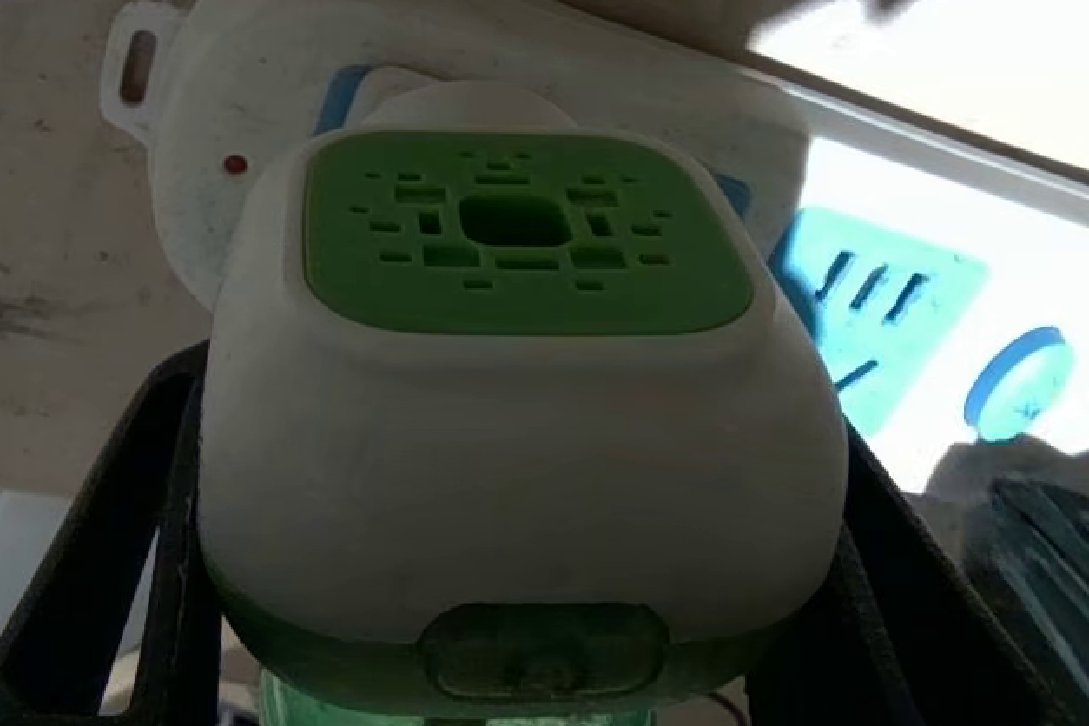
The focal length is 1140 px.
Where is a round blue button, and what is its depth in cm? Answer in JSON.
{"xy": [1029, 372], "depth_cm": 19.1}
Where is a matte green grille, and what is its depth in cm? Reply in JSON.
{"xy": [480, 233], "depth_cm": 10.3}
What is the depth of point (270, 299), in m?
0.092
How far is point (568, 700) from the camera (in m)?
0.093
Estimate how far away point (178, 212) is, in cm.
16.0
